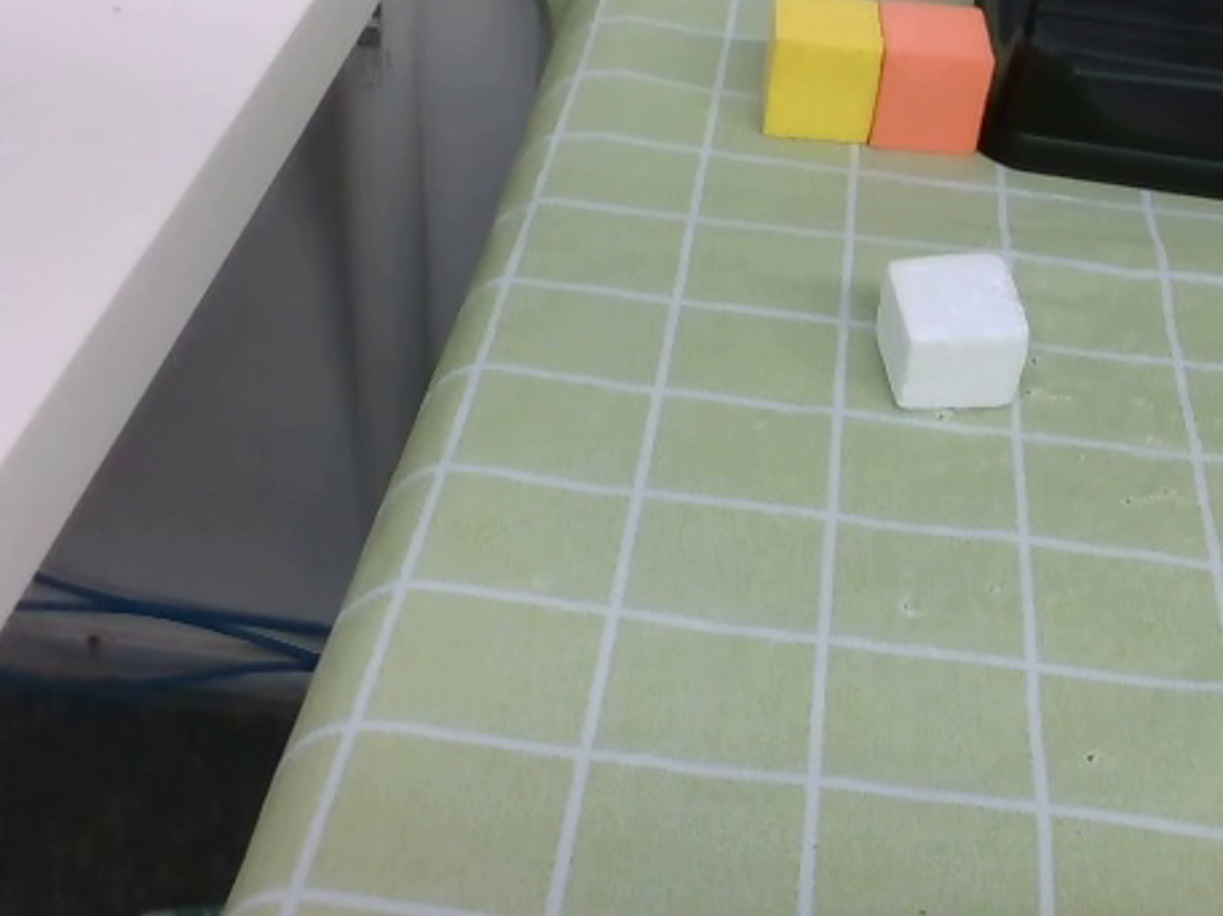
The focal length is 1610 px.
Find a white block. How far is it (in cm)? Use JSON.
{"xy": [951, 320], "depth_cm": 41.9}
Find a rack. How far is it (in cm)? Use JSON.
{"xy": [1197, 30], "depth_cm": 57.0}
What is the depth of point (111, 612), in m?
1.123
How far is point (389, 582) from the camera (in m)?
0.364
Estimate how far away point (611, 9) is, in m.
0.585
